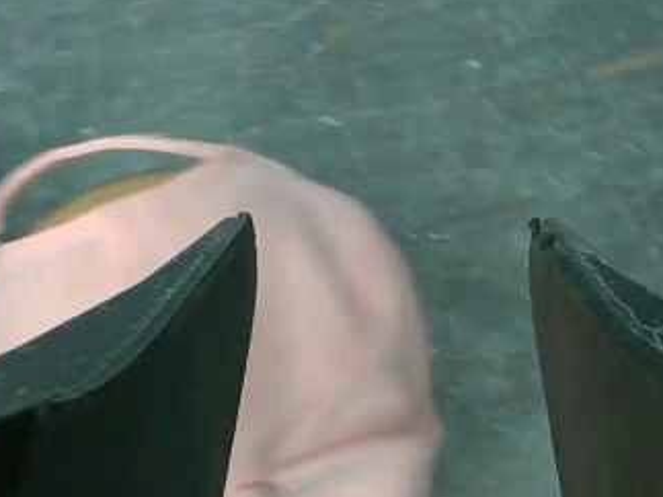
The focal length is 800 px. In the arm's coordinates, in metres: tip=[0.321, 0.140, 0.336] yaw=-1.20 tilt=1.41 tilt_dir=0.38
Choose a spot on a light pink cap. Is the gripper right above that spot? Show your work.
Light pink cap: at (339, 428)
Going straight down, the gripper lands at: (410, 414)
Gap right in the image ≈ -0.022 m
Gap up in the image ≈ -0.007 m
Image right, in the arm's axes = (cos(yaw), sin(yaw)) = (cos(-1.20), sin(-1.20)) = (0.362, -0.932)
Image up, in the arm's axes = (-sin(yaw), cos(yaw)) = (0.932, 0.362)
Move = gap right × image right + gap up × image up = -0.022 × (0.362, -0.932) + (-0.007) × (0.932, 0.362) = (-0.014, 0.018) m
Goal = tip + move = (0.321, 0.140) + (-0.014, 0.018) = (0.307, 0.158) m
Length of the move = √((-0.014)² + 0.018²) = 0.023 m
Lined up (within 0.02 m)? 0.023 ≥ 0.02, so no
